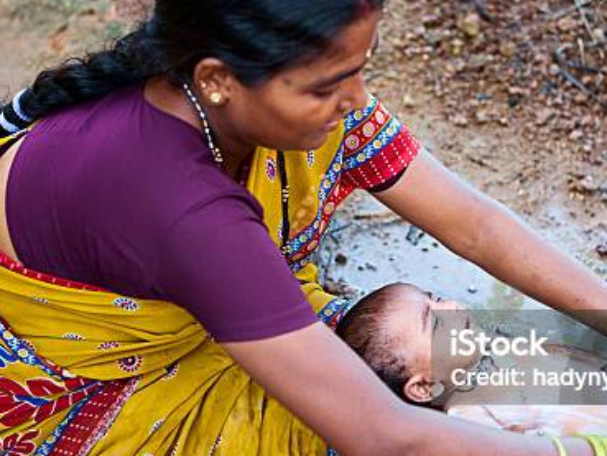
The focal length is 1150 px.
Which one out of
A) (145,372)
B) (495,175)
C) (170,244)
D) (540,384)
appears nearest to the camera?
(170,244)

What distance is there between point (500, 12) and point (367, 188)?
67.6 inches

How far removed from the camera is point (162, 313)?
1.96 metres

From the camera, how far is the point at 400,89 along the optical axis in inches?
147

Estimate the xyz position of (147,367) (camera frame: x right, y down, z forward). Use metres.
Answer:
(-0.29, 0.26, 2.10)

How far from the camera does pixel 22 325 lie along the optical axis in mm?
2022

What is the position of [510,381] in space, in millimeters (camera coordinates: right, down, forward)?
(461, 340, 2530)

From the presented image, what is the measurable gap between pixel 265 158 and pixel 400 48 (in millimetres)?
1869

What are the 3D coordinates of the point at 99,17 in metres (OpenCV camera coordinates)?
(-0.74, -0.76, 4.20)

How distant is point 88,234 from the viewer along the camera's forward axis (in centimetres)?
183

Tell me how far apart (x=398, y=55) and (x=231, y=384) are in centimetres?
192

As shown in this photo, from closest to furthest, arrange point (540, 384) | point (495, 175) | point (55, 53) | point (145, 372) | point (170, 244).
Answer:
point (170, 244) → point (145, 372) → point (540, 384) → point (495, 175) → point (55, 53)

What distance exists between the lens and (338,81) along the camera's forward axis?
1.77m

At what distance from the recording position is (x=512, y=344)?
2799 mm

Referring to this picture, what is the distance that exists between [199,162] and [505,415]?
915 millimetres

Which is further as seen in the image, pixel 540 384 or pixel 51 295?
pixel 540 384

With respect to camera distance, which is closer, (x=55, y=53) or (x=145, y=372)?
(x=145, y=372)

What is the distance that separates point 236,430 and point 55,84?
71cm

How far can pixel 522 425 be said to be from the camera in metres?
2.29

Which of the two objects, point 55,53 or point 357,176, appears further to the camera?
point 55,53

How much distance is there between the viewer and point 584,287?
2344 mm

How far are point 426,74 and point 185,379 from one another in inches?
74.6

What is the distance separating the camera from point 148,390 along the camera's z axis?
83.2 inches
